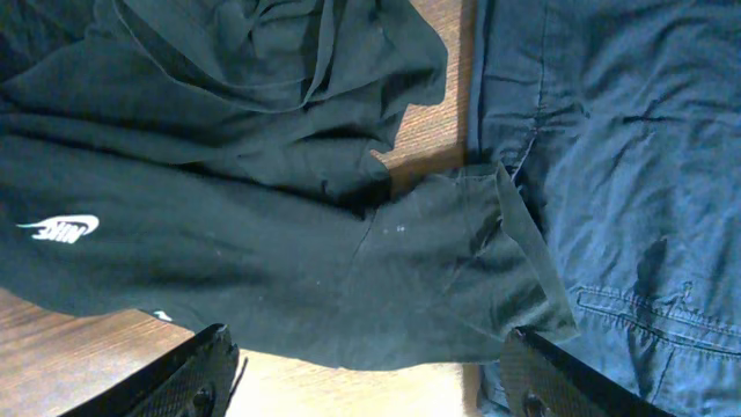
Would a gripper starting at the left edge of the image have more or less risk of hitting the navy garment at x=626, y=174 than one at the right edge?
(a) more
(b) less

b

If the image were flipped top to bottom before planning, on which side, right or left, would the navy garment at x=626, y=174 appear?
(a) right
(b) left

a

